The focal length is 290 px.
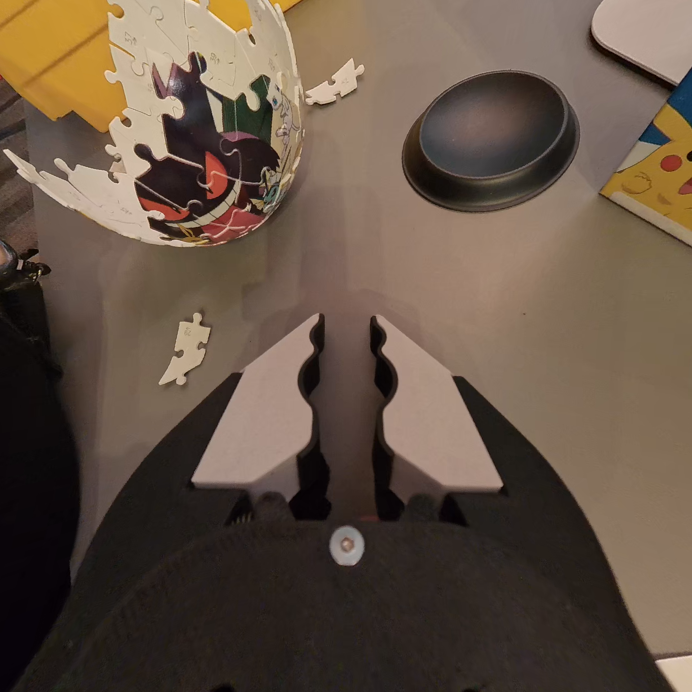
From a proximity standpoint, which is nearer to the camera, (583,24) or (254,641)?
(254,641)

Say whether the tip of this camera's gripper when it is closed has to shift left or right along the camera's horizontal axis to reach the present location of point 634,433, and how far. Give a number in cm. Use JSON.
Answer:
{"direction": "right", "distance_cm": 11.3}

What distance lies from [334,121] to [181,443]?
0.225 m

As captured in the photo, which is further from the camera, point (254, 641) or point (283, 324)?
point (283, 324)

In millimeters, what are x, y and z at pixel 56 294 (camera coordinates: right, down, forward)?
(-228, -41, 228)

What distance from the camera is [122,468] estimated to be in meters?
0.170

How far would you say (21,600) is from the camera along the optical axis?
0.466ft

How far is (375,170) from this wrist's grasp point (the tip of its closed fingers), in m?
0.101

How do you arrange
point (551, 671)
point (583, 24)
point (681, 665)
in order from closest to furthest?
point (551, 671) < point (681, 665) < point (583, 24)

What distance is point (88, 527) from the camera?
16.6cm

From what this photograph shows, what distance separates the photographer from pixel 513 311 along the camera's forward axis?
139 millimetres

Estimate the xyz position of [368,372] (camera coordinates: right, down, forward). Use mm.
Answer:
(12, 14, 149)

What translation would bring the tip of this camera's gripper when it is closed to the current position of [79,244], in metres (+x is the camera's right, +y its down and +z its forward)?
(-0.219, -0.069, 0.085)

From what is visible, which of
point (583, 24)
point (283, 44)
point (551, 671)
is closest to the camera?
point (551, 671)

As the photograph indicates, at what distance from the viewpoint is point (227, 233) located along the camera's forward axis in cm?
15.1

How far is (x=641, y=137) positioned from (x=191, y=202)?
0.604 feet

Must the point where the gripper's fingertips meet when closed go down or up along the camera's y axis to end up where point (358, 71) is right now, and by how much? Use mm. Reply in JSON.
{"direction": "up", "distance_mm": 177}

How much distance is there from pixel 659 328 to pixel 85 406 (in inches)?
12.34

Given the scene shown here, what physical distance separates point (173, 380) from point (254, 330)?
60 millimetres

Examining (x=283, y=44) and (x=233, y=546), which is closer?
(x=233, y=546)

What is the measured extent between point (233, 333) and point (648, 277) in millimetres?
209

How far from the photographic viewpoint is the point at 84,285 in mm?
222

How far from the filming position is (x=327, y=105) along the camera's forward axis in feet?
0.684

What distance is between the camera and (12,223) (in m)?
1.594

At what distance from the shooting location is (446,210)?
0.162 metres

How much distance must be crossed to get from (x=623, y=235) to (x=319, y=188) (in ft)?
0.541

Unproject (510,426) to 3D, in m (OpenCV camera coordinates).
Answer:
(0.044, 0.021, 0.078)
